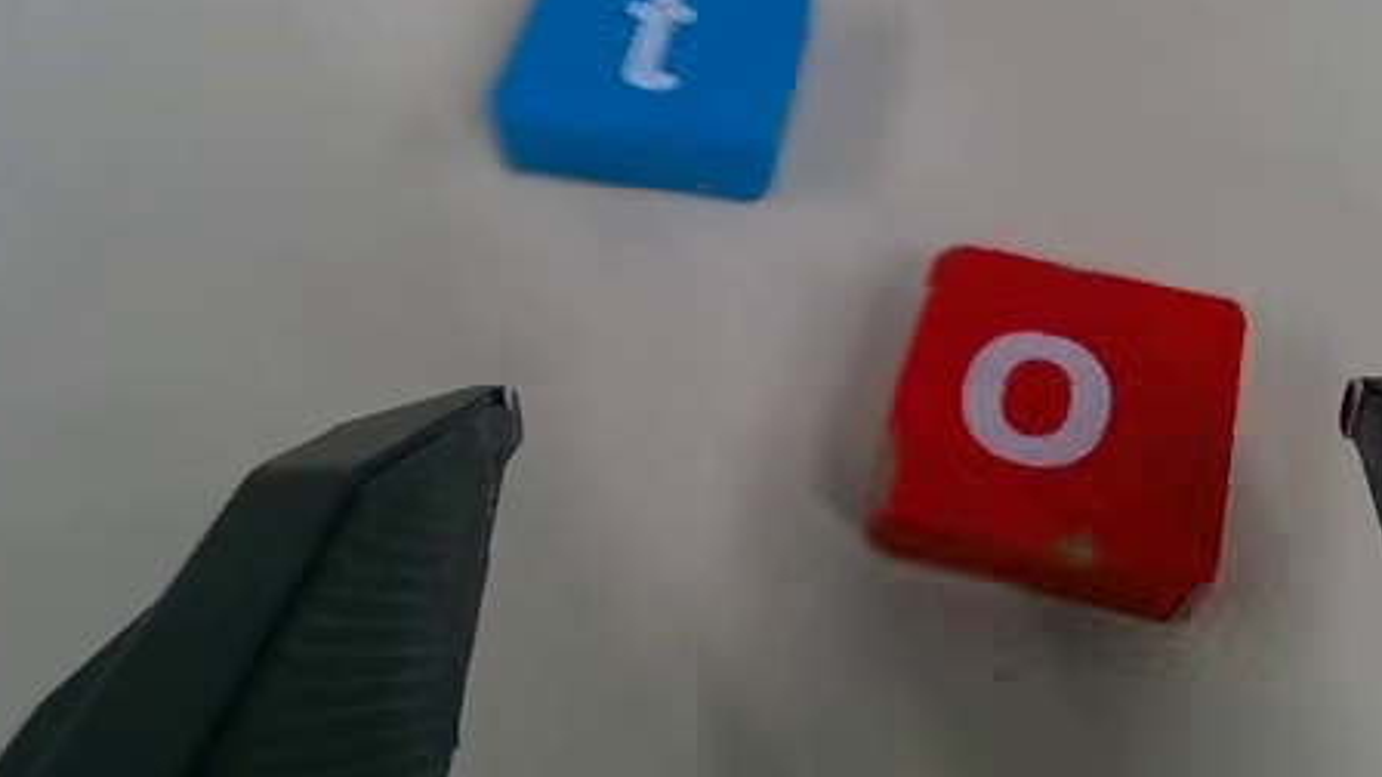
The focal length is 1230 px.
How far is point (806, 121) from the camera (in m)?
0.151
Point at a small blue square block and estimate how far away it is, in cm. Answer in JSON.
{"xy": [652, 75], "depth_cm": 13.8}
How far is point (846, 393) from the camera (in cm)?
12.9
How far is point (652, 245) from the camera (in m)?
0.140
